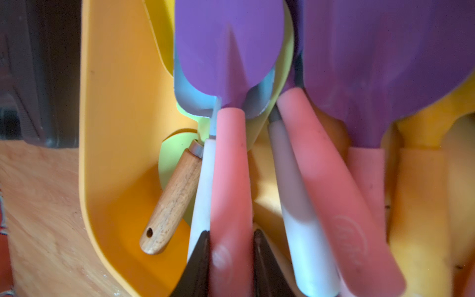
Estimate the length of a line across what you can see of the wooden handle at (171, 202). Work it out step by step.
True size ≈ 2.3 cm
Edge pixels: (160, 197), (185, 210)
Apparent size = √((185 − 160)² + (210 − 197)²) = 28 px
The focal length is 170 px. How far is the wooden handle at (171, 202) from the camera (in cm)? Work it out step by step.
Distance = focal length × true size / apparent size = 170 × 2.3 / 28 = 14.0 cm
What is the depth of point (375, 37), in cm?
9.7
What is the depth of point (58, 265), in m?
0.357
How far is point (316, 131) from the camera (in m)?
0.096
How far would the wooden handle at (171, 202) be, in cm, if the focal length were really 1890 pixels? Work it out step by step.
Distance = focal length × true size / apparent size = 1890 × 2.3 / 28 = 155.2 cm
